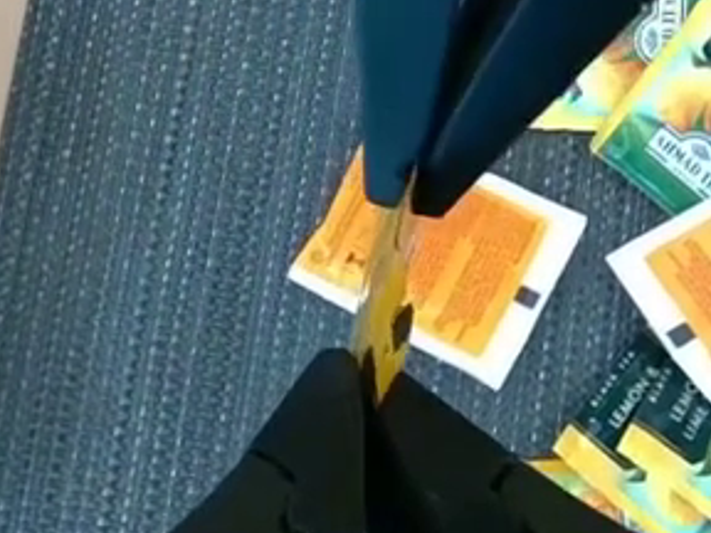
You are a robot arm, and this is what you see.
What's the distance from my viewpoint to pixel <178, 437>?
278 mm
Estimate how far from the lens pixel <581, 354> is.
289 mm
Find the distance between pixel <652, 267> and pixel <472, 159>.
211 mm
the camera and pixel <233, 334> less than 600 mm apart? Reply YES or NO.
YES
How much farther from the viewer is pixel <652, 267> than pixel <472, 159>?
191 mm
